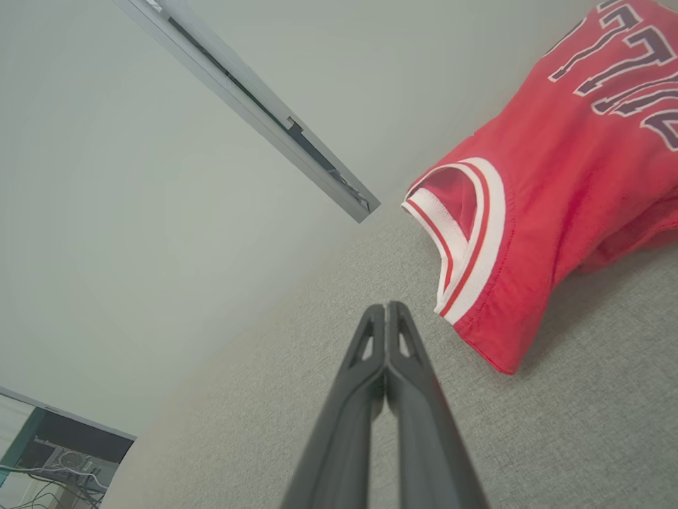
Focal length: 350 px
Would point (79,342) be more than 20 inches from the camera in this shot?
Yes
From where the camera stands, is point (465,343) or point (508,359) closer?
Looks like point (508,359).
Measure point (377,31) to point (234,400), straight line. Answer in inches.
Around 25.8 inches, point to point.
